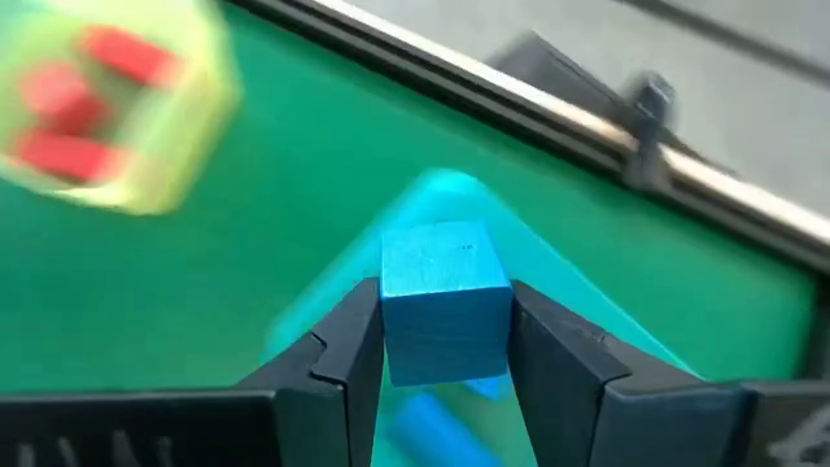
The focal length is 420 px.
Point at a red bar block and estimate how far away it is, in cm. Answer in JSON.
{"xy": [119, 49], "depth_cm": 27.8}
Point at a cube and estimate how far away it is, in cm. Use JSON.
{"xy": [445, 283], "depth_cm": 9.2}
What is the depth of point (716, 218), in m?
0.263
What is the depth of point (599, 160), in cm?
27.2
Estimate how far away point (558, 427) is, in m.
0.073
